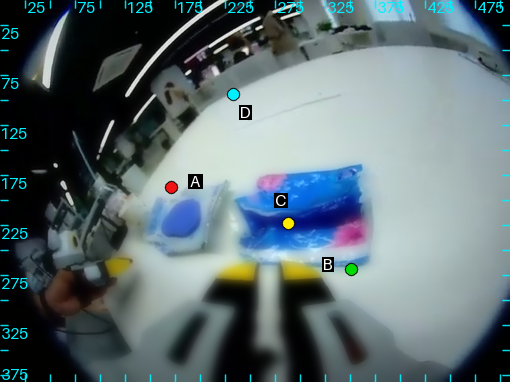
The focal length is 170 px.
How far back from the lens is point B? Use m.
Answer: around 0.112 metres
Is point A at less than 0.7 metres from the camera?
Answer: yes
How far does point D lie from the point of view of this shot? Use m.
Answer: around 0.849 metres
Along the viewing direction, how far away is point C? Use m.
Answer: around 0.157 metres
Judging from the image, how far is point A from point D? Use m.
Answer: around 0.694 metres
